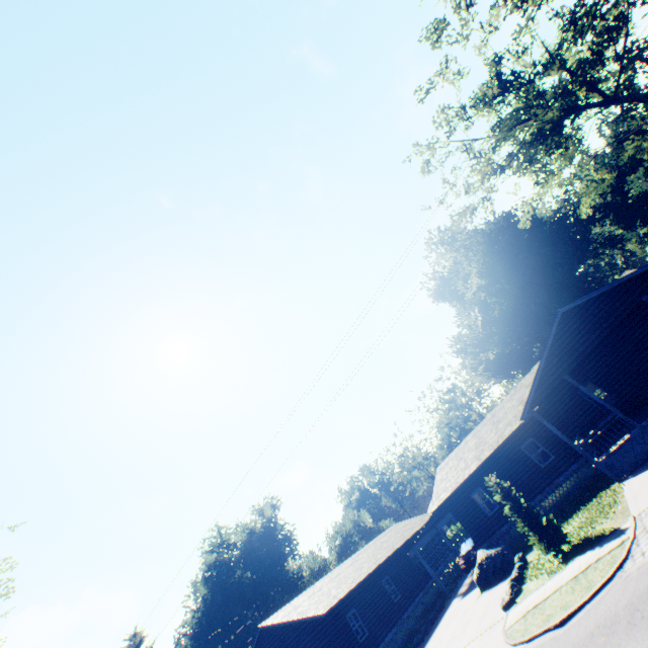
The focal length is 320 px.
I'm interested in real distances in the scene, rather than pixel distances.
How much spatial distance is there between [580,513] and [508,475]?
6.39 m

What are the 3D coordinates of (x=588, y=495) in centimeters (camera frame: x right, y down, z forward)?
(1401, 908, 1714)

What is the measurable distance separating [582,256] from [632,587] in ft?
166

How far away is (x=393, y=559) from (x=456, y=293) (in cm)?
3186

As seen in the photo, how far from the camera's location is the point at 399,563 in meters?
28.5

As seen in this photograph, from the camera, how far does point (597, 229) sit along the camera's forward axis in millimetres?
52844

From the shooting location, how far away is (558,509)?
19.7 m

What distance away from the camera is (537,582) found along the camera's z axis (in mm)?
13125

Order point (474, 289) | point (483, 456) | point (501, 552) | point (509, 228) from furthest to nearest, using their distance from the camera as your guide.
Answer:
point (509, 228) > point (474, 289) > point (483, 456) > point (501, 552)

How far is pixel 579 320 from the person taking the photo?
16656mm

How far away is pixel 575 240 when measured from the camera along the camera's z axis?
44094mm

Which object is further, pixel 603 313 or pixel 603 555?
pixel 603 313

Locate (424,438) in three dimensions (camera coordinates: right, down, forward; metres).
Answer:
(22.64, 25.83, 72.81)

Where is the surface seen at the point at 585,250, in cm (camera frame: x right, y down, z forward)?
(3638, -1020, 4503)

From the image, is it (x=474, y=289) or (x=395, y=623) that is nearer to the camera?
(x=395, y=623)

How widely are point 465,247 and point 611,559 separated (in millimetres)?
35868

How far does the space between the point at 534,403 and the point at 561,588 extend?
8732 millimetres

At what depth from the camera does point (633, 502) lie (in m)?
12.1

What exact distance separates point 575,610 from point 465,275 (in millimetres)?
35783

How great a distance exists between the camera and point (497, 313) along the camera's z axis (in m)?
38.6

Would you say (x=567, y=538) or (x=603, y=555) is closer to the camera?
(x=603, y=555)

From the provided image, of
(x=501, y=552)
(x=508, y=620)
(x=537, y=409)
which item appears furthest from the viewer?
(x=537, y=409)

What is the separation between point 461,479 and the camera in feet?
74.5
